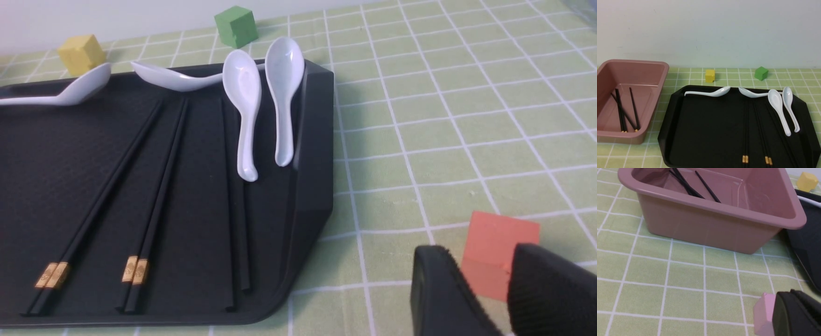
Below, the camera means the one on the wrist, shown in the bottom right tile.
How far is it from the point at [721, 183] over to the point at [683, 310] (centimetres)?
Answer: 31.3
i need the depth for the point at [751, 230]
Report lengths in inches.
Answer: 10.5
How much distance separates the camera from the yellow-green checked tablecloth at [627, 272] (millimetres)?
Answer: 247
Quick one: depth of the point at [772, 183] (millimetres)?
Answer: 356
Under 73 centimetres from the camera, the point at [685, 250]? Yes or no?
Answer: Yes.
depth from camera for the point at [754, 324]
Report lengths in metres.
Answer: 0.240
